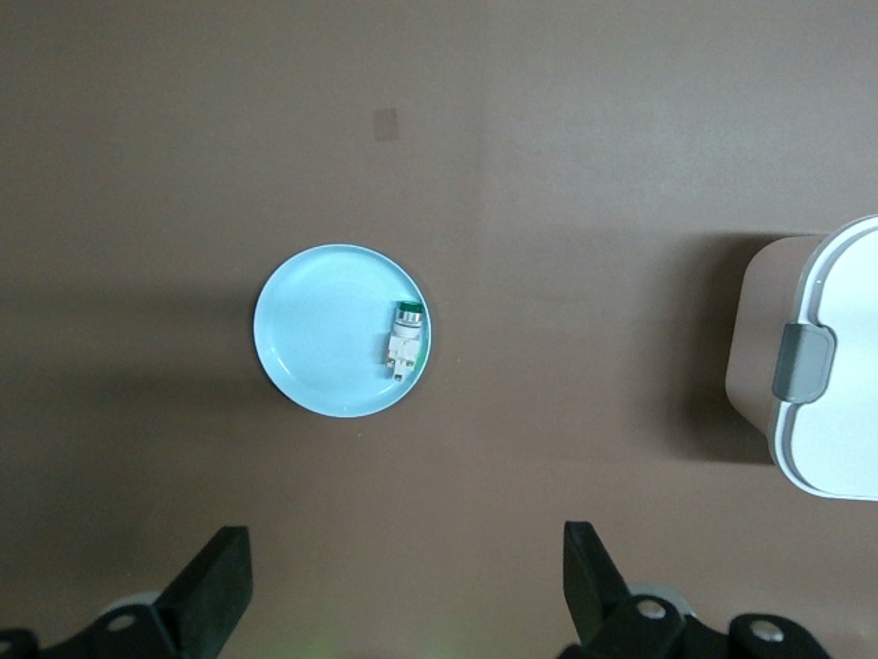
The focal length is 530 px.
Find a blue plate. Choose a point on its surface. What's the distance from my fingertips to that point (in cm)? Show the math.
Where the fingertips would meet: pixel (410, 536), depth ≈ 16.4 cm
Blue plate: pixel (327, 305), depth ≈ 56.3 cm
Ahead = object depth - fingertip depth = 56.3 - 16.4 = 39.9 cm
Right of the fingertips ≈ -11.3 cm
Down from the fingertips ≈ -9.3 cm
Distance = √(ahead² + right² + down²) = √(39.9² + (-11.3)² + (-9.3)²) = 42.5 cm
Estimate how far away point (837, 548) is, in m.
0.634
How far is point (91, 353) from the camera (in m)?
0.575
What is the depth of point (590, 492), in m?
0.616
